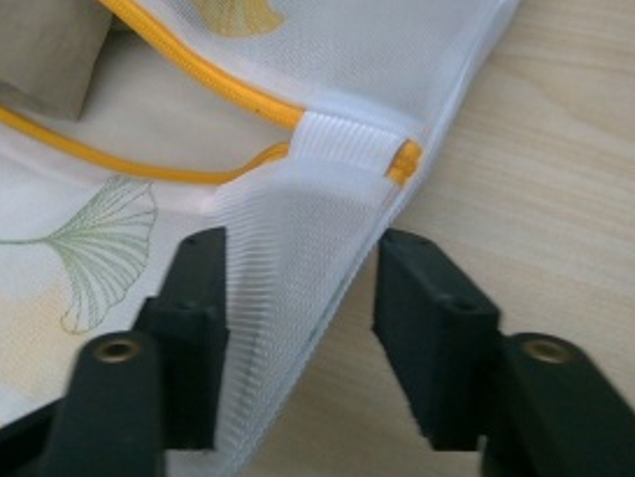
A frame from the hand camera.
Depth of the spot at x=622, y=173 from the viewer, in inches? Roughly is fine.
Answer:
6
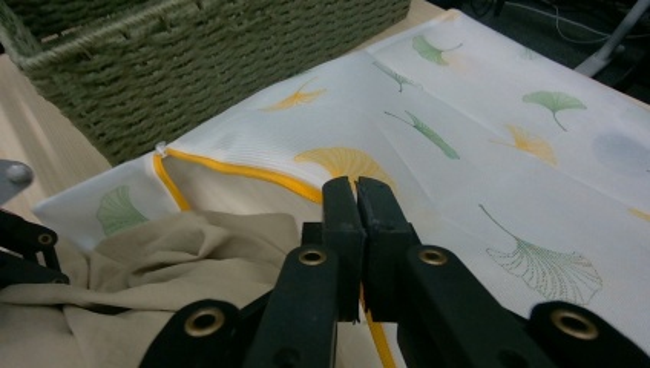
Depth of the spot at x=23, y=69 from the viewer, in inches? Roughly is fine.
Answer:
7
